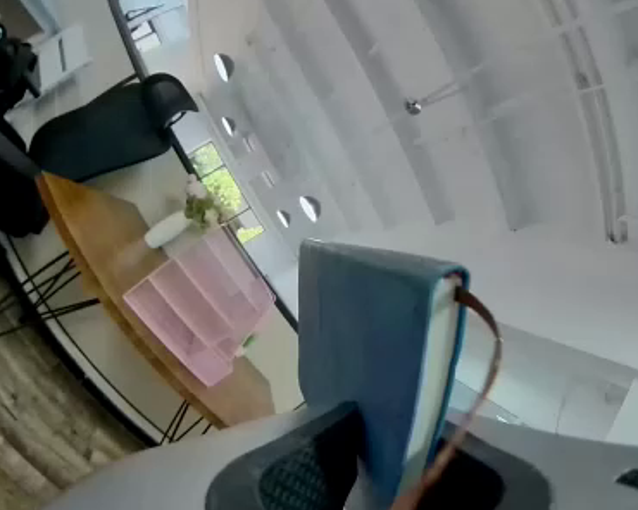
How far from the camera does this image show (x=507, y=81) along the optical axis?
173.0 cm

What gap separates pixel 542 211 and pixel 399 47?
2545 mm

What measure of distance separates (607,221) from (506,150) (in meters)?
1.214

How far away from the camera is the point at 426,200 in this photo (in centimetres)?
367.1

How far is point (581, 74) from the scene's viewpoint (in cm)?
105.9

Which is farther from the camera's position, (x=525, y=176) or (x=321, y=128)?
(x=321, y=128)

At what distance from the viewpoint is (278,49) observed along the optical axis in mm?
4283

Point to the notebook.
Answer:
[373, 352]

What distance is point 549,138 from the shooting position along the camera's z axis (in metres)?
1.626

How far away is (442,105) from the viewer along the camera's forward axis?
2547 millimetres

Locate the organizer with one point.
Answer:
[192, 309]

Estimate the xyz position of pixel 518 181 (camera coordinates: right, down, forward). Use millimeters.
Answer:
(2021, -814, 2168)

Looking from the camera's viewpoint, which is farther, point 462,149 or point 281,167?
point 281,167

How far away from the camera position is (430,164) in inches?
128.60

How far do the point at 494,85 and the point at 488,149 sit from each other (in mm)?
636

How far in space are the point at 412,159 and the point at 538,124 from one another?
1893 mm

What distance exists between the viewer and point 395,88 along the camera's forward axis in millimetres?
3091

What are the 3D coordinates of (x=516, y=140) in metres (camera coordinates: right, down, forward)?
(1.838, -1.165, 1.959)

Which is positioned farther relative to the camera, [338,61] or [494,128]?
[338,61]
